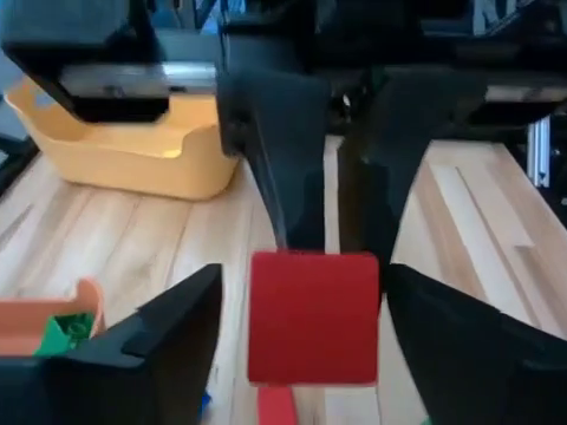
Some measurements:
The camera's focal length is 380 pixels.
The real-world width of the red block at (313,289) is close to 0.029 meters.
The red block at (313,289) sits 0.089 meters from the camera.
